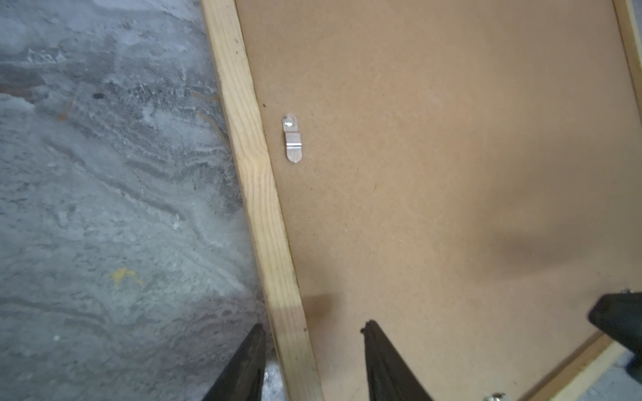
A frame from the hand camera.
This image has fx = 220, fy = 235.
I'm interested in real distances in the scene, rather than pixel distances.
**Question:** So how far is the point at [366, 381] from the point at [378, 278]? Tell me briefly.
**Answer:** roughly 5.1 centimetres

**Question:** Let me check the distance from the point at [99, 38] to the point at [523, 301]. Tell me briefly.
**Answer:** Best guess: 28.8 centimetres.

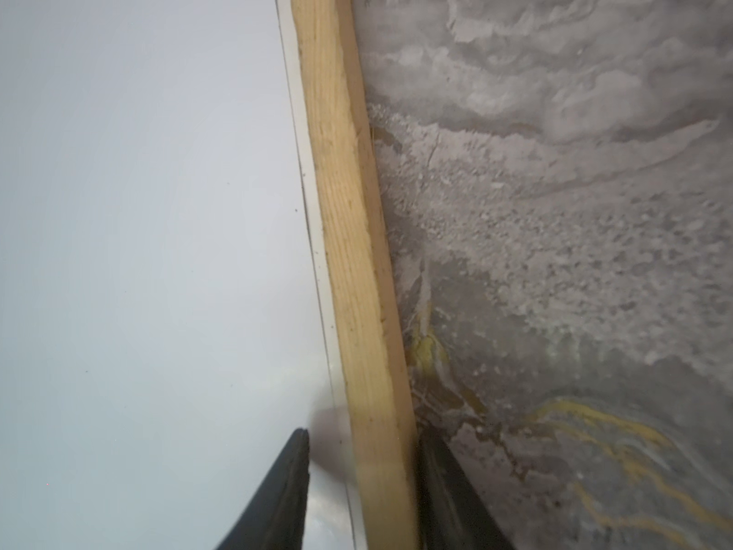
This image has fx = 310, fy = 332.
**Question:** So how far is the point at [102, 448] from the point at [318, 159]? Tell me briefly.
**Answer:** roughly 15.7 centimetres

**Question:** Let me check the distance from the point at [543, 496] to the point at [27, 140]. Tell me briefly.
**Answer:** Best guess: 27.7 centimetres.

